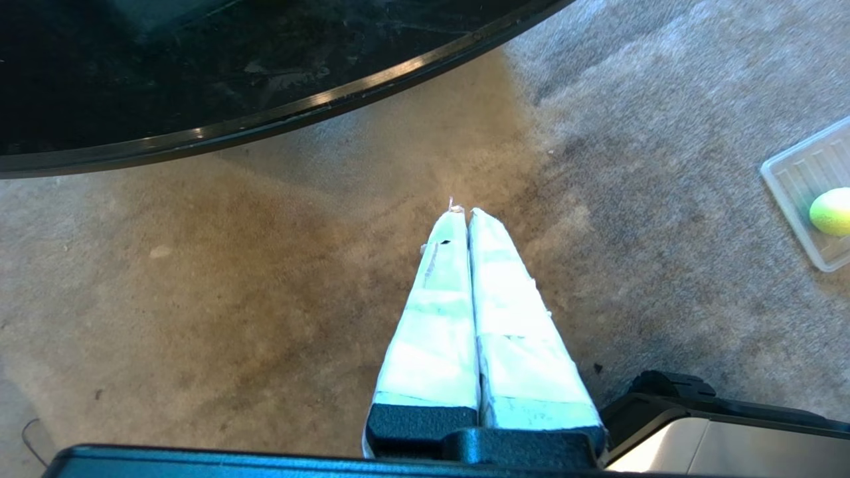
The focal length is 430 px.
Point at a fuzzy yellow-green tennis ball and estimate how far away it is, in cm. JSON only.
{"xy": [831, 206], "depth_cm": 58.2}
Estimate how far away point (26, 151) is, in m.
0.161
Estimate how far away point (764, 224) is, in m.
0.628
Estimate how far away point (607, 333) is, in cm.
60.7
